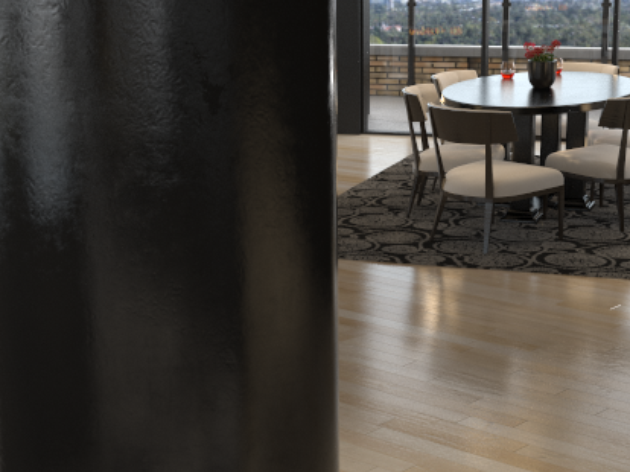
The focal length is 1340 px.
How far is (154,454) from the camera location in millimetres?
2703

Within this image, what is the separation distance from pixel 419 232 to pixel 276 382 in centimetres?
528

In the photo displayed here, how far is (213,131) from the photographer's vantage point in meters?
2.59

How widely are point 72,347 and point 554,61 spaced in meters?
6.39

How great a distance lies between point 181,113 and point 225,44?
15cm

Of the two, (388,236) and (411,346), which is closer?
(411,346)

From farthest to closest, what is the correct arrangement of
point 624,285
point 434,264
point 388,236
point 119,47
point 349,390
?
point 388,236
point 434,264
point 624,285
point 349,390
point 119,47

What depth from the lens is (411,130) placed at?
325 inches

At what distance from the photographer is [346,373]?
17.9ft

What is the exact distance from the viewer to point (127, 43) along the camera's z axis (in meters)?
2.52

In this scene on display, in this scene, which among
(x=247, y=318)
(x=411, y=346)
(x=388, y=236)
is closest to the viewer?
(x=247, y=318)

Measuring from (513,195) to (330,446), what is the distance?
4.68 metres

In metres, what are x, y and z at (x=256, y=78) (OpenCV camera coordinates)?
(-0.11, -0.30, 2.61)

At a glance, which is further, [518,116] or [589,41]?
[589,41]

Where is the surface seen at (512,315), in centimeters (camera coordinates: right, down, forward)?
(92, 37, 627)

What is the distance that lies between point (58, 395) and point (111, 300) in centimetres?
23

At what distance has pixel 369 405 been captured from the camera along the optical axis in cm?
508

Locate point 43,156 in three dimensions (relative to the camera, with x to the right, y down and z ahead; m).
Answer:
(-0.52, -0.15, 2.57)

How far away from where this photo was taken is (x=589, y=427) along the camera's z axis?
4.84 m

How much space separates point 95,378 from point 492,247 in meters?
5.13

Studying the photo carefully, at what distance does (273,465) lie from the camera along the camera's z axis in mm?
2794

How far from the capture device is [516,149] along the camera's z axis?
817 centimetres

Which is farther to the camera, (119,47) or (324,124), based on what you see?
(324,124)
